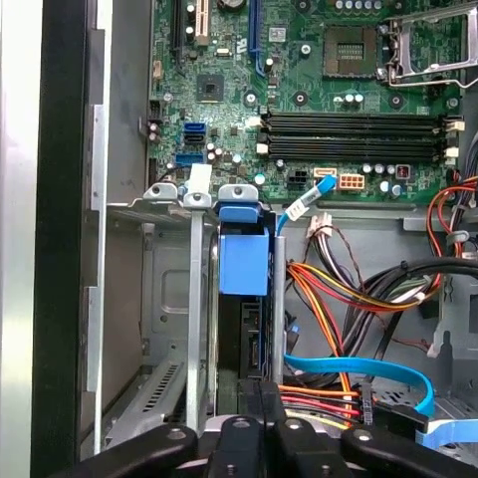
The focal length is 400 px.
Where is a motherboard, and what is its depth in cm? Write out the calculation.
Location: (270, 92)
Opposite edges: (149, 102), (459, 102)
Size in pixels = 459 - 149 = 310 px
Physical size ≈ 24.0 cm
Distance = focal length * physical size / size in pixels = 400 * 24.0 / 310 = 31.0 cm
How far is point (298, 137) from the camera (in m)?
0.304
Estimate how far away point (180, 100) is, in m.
0.313
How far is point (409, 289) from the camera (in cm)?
27.5
